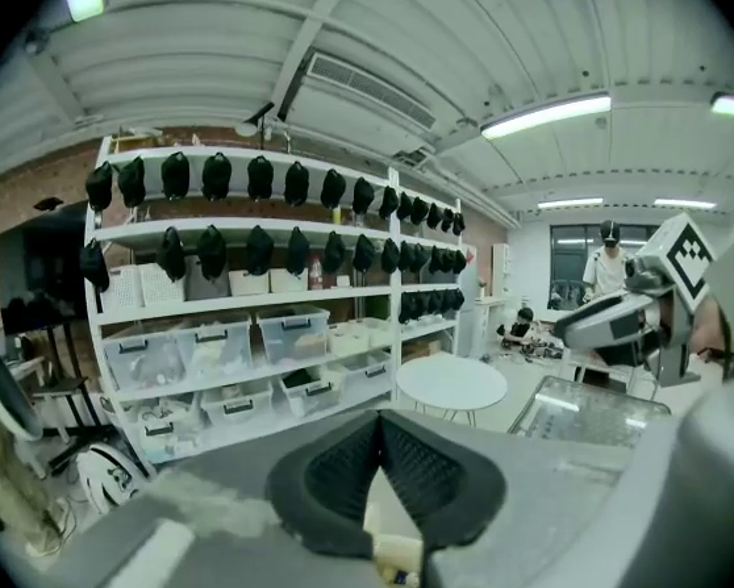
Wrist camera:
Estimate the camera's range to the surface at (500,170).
257 centimeters.
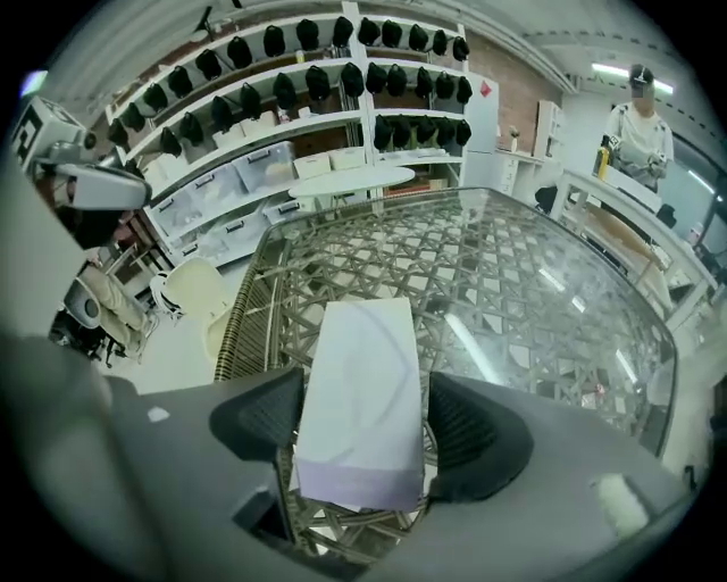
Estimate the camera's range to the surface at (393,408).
7 centimeters.
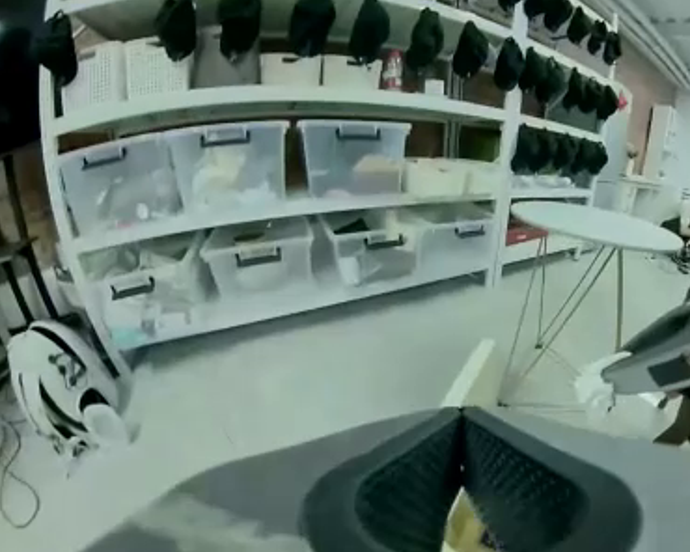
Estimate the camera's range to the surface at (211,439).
92 centimeters.
